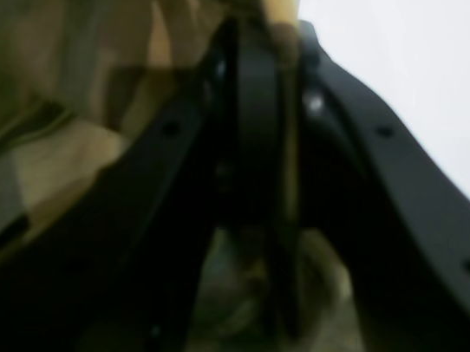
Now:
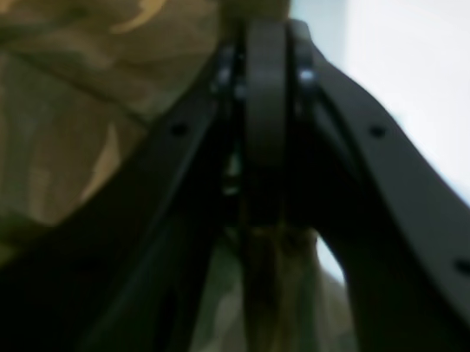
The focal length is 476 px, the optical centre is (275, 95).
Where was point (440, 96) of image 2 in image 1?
out of view
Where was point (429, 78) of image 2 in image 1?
out of view
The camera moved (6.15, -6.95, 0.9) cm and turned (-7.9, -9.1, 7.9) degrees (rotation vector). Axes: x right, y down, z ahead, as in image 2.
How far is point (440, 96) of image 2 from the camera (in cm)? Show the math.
Same point in image 1: out of view, so can't triangulate
Depth: about 14.4 cm
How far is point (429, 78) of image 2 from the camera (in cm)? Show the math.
Same point in image 1: out of view, so can't triangulate
Depth: about 14.2 cm
